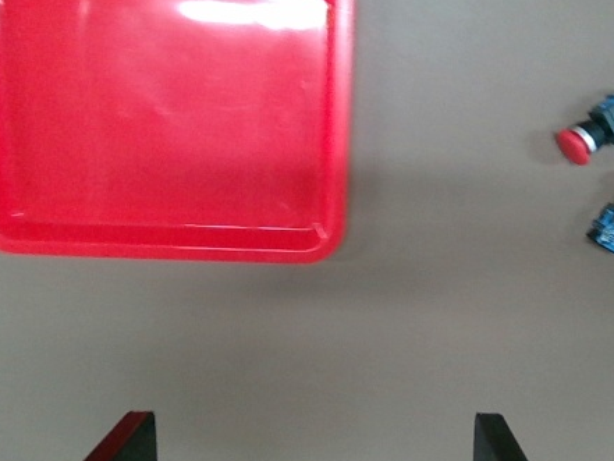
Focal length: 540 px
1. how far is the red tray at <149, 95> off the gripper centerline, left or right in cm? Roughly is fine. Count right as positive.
-17
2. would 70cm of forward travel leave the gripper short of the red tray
No.
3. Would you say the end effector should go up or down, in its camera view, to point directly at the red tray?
up
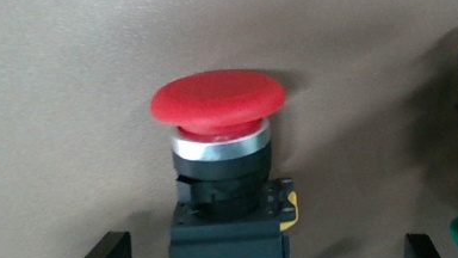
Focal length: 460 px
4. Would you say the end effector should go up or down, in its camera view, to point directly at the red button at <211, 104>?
up
